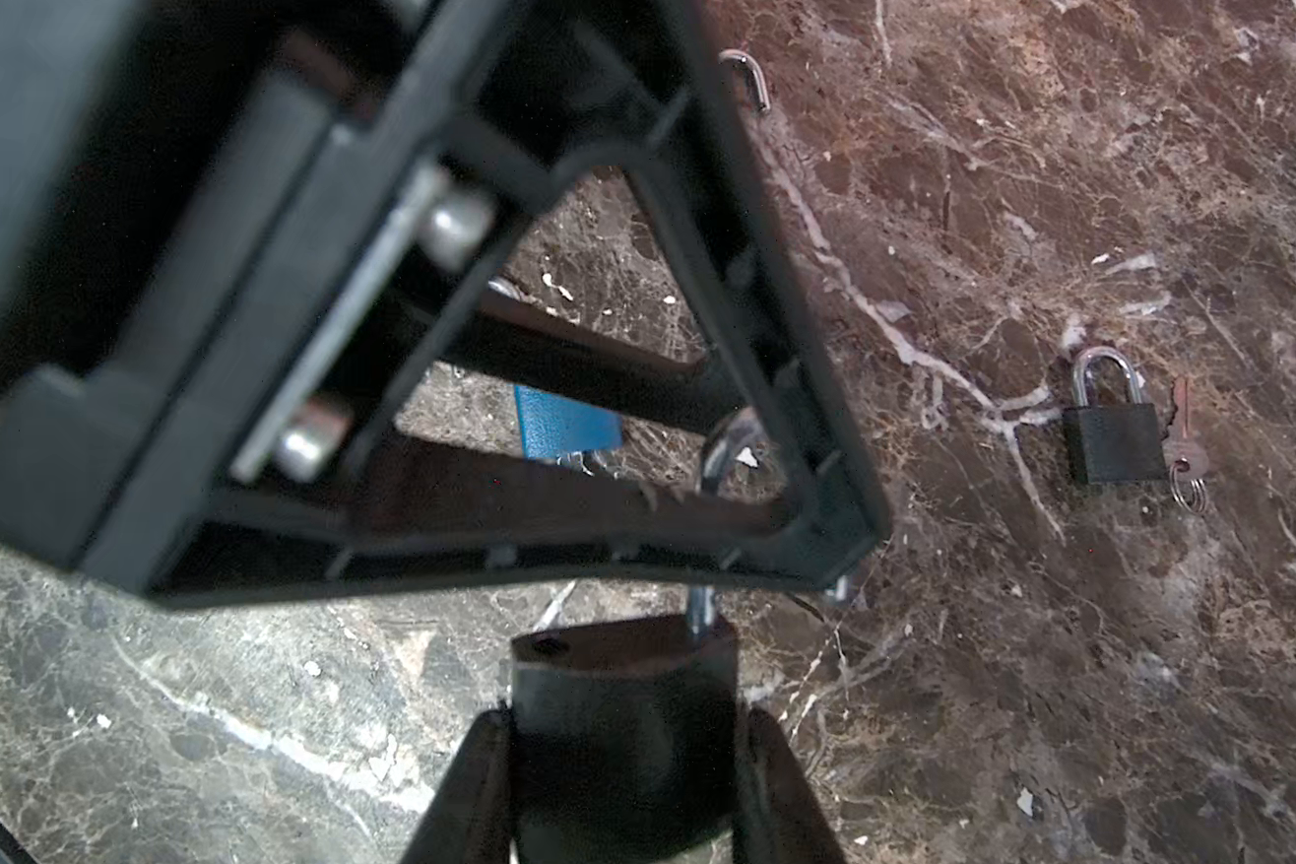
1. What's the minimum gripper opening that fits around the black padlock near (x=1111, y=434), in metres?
0.035 metres
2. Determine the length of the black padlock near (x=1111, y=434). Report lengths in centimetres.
5.3 centimetres
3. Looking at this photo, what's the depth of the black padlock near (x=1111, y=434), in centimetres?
25.3 centimetres
